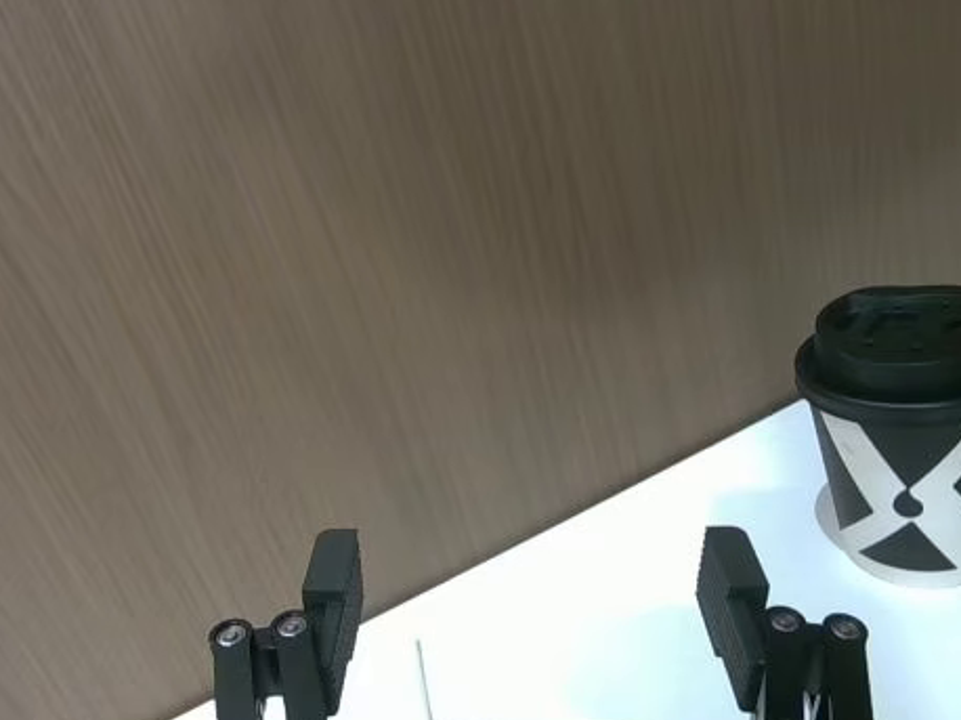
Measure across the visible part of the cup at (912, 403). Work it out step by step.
True span ~ 12.1 cm
Opposite edges: (869, 571), (942, 287)
Span in pixels = sqrt((942 - 869)**2 + (571 - 287)**2) = 293 px
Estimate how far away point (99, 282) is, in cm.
32.0
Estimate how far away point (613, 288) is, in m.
0.423
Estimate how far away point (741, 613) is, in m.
0.158
